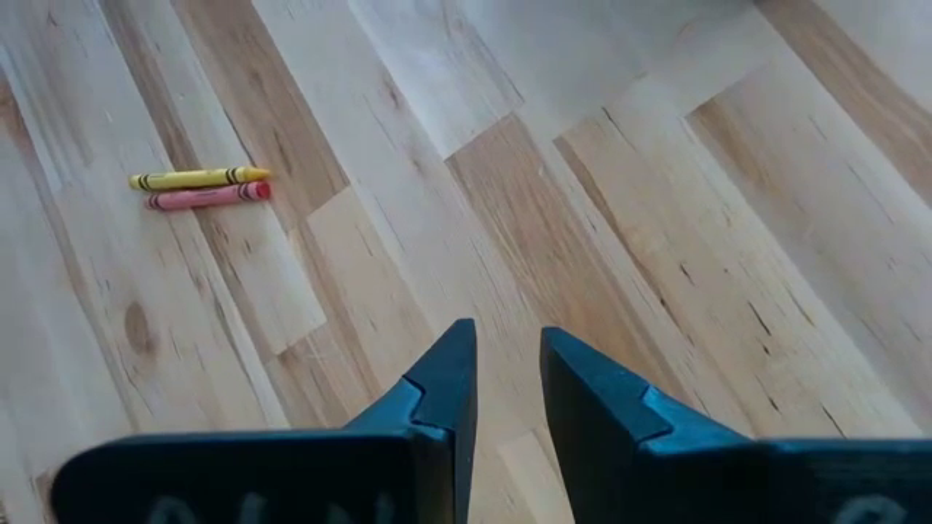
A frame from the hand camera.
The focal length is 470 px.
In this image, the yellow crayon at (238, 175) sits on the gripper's left.
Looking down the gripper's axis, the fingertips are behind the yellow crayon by 144 millimetres.
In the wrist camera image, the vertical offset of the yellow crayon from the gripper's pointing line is 13 millimetres up.
